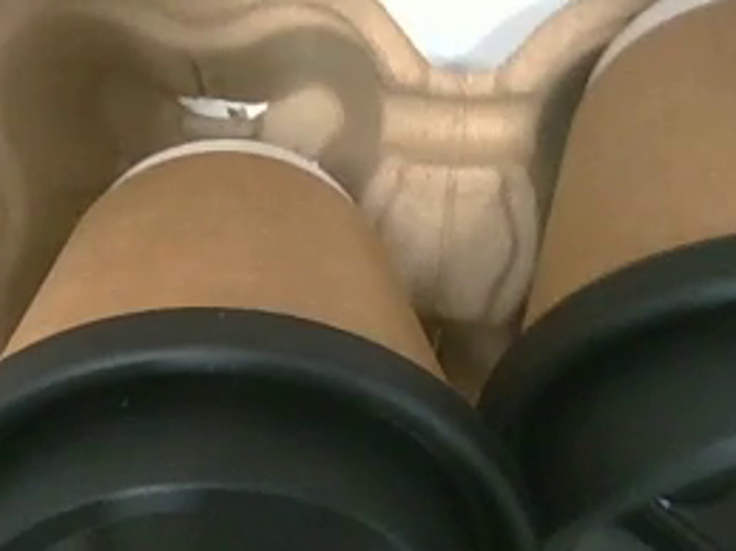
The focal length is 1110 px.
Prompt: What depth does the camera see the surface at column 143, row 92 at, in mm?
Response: 214 millimetres

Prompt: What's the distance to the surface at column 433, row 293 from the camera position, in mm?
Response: 231 millimetres

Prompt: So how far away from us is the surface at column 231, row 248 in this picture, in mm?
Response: 146 millimetres

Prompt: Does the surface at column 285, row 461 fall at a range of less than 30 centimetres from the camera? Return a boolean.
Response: True

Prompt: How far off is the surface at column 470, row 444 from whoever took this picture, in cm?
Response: 12.9 centimetres

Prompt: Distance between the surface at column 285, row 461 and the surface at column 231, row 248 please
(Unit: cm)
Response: 3.7 centimetres

